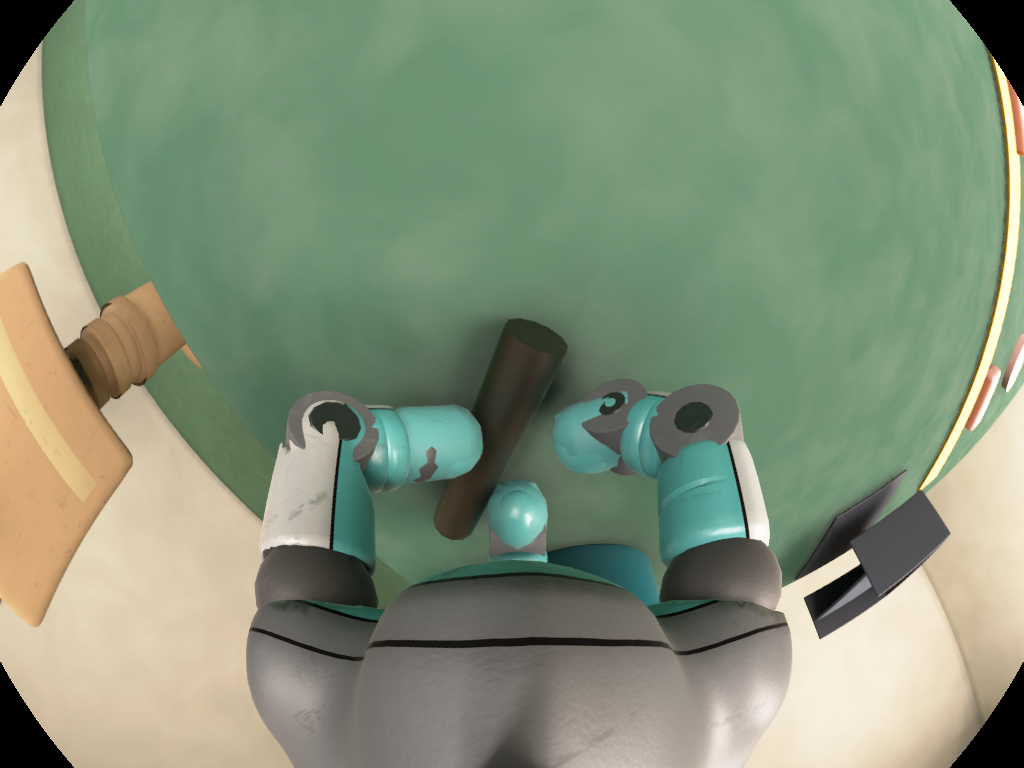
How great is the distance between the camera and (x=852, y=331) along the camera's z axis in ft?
0.351

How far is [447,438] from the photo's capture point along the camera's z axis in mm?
94

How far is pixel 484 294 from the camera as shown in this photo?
4.12 inches

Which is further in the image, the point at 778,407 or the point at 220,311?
the point at 778,407

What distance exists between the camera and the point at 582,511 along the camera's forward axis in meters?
0.165

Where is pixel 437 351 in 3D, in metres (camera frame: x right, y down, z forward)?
(-0.025, -0.011, 0.115)

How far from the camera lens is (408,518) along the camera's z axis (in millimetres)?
169

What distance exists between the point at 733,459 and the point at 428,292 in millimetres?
94

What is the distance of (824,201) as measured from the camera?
0.259 feet

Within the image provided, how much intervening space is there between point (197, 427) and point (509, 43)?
1.834 metres

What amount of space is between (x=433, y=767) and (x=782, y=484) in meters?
0.229

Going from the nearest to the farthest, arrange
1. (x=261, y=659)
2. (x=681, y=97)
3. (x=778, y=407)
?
(x=261, y=659), (x=681, y=97), (x=778, y=407)

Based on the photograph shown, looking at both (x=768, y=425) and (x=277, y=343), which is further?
(x=768, y=425)

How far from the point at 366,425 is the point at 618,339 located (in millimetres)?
82

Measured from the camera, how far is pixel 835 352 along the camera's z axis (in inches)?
4.47

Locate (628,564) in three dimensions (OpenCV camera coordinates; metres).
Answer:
(0.066, 0.102, 0.173)

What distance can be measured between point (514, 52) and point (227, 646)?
212.7cm

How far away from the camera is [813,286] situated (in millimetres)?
98

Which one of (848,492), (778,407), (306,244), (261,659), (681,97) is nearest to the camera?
(261,659)

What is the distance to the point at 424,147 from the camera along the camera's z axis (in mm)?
79

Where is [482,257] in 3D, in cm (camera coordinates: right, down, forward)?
(-0.9, -3.7, 9.8)

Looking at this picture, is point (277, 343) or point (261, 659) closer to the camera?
point (261, 659)

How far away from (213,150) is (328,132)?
4.9 cm
